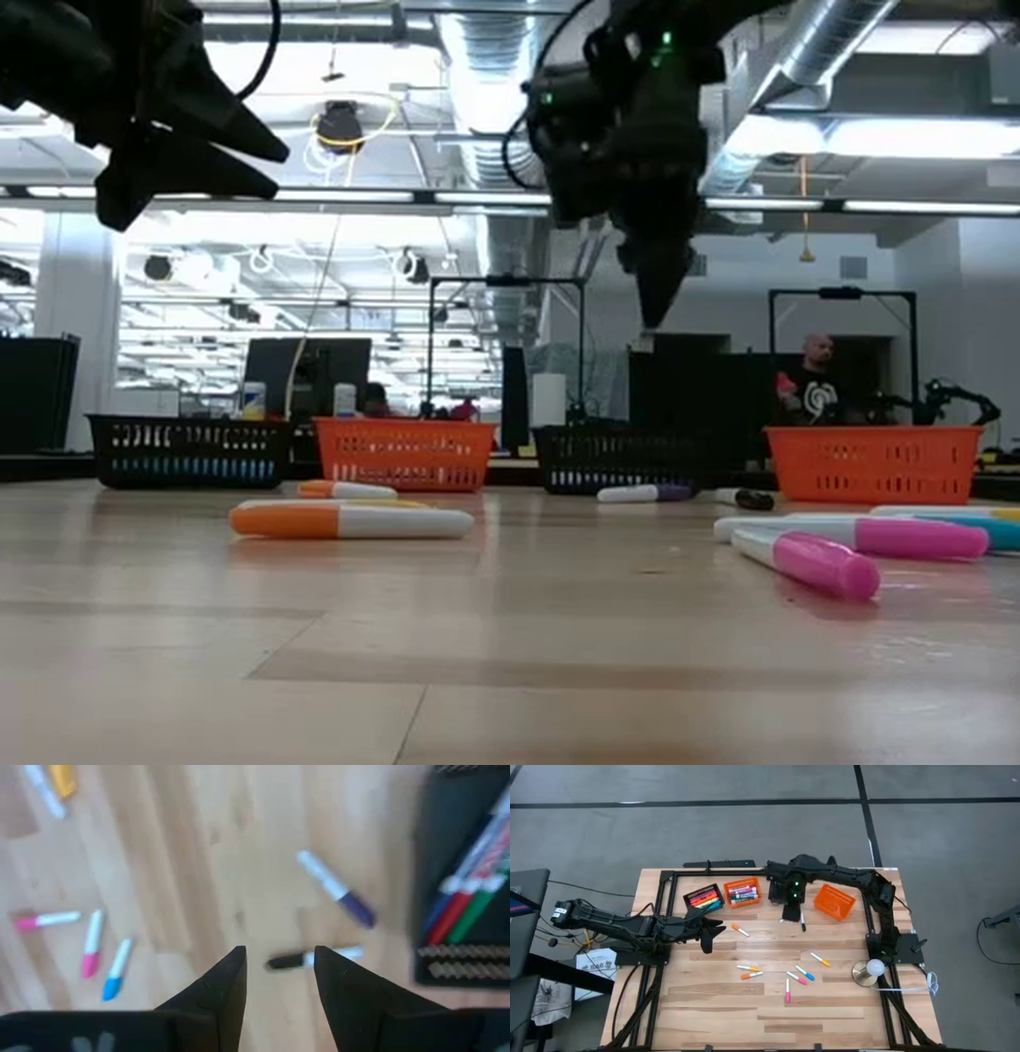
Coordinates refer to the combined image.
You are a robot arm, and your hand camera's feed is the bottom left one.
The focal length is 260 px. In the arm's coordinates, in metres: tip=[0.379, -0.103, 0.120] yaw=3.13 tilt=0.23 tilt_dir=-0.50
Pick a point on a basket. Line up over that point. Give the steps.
Basket: pixel (457, 884)
Where the gripper would land: (297, 895)
Offset right in the image ≈ 0.119 m
Offset up in the image ≈ 0.015 m
Image right, in the arm's axes = (cos(yaw), sin(yaw)) = (cos(3.13), sin(3.13)) = (-1.000, 0.012)
Image up, in the arm's axes = (-sin(yaw), cos(yaw)) = (-0.012, -1.000)
Move = offset right · image right + offset up · image up = 0.119 · (-1.000, 0.012) + 0.015 · (-0.012, -1.000) = (-0.119, -0.014) m
Target = tip + move = (0.379, -0.103) + (-0.119, -0.014) = (0.260, -0.117) m
Length of the move = √((-0.119)² + (-0.014)²) = 0.120 m
Lined up already (within 0.02 m)? 0.120 ≥ 0.02, so no
